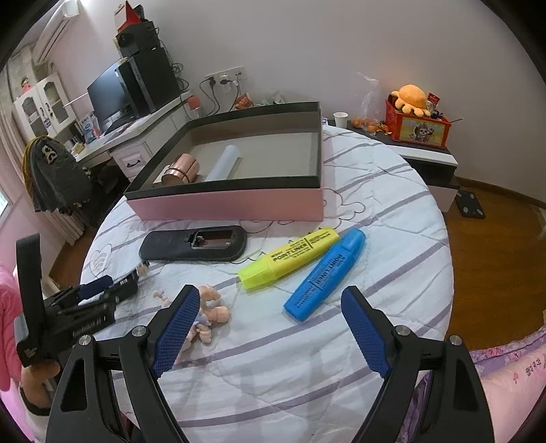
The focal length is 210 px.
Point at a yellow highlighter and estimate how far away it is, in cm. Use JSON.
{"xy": [290, 257], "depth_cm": 19.1}
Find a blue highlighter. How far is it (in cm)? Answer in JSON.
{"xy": [324, 278], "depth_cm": 17.1}
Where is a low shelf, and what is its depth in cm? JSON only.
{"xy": [419, 150], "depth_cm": 76.4}
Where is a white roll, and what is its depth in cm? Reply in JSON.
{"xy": [224, 163], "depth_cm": 29.8}
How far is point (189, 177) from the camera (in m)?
0.297
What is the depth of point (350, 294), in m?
0.102
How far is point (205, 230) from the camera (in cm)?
23.6
